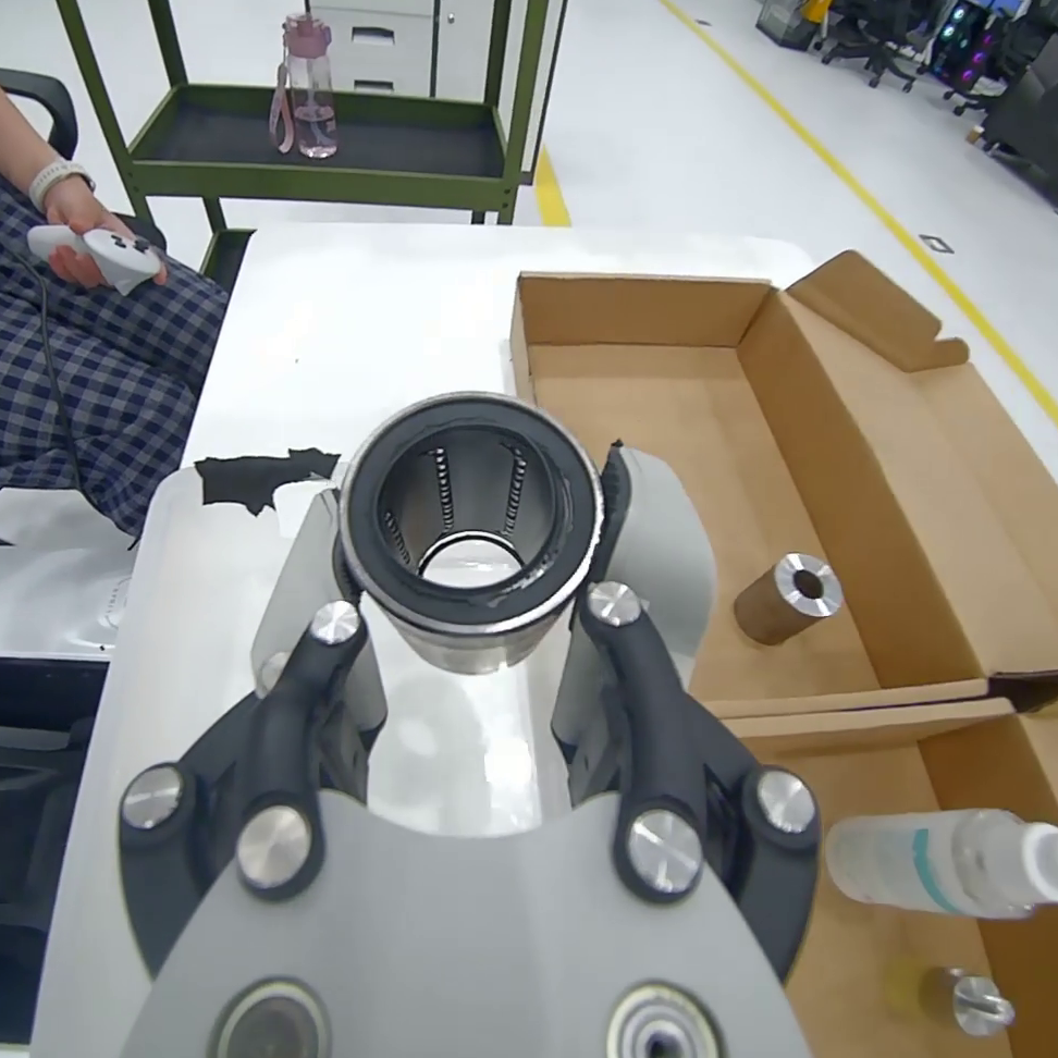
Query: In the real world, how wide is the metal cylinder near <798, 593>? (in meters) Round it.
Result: 0.04 m
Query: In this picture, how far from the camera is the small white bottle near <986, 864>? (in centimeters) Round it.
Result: 17 cm
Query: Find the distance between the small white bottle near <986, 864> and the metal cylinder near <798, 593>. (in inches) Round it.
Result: 5 in
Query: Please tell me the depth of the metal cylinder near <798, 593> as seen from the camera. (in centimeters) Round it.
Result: 28 cm
